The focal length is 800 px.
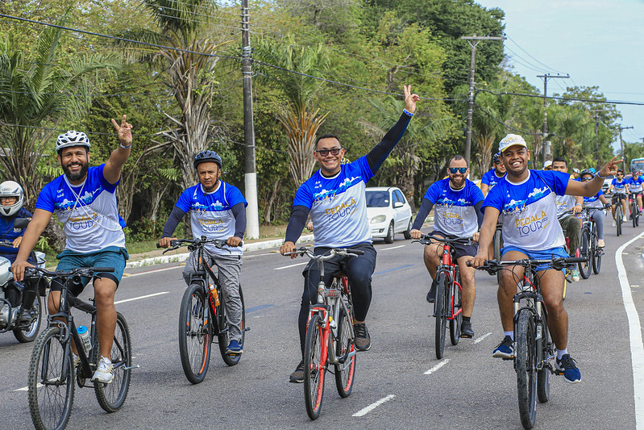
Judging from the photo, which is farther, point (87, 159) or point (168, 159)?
point (168, 159)

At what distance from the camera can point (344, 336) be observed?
6043 millimetres

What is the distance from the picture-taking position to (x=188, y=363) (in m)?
6.47

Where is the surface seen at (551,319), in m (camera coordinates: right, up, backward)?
(1.68, -0.77, -5.84)

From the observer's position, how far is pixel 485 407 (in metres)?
5.86

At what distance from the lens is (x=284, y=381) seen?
268 inches

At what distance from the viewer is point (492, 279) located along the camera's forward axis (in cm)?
1384

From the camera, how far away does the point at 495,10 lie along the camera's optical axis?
61.3m

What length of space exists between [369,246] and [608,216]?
115 ft

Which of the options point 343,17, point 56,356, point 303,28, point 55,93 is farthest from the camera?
point 343,17

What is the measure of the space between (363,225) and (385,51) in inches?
1645

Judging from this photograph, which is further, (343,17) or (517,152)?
(343,17)

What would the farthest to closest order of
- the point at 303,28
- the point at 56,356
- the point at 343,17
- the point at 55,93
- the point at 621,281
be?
the point at 343,17 > the point at 303,28 > the point at 55,93 > the point at 621,281 > the point at 56,356

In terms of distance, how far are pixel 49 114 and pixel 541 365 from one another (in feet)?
50.7

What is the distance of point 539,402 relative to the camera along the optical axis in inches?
235

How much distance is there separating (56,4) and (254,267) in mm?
14987

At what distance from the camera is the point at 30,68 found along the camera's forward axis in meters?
18.0

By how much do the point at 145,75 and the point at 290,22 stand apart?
9.25m

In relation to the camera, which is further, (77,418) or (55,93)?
(55,93)

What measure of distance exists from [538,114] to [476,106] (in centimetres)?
2038

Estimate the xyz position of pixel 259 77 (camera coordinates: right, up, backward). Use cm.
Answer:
(-227, 494, -2880)

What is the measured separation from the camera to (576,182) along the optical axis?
604cm

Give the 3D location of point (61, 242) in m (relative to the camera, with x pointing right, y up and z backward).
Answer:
(-6.55, -0.69, -20.11)
